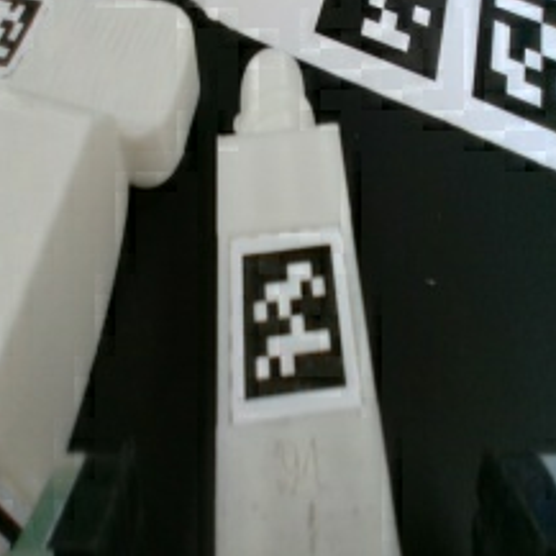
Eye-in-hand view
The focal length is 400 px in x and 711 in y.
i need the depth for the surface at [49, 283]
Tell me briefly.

Its depth is about 9.3 centimetres.

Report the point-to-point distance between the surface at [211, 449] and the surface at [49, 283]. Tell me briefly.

They're about 4.4 centimetres apart.

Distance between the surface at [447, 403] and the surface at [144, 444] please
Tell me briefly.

It comes to 8.0 centimetres.

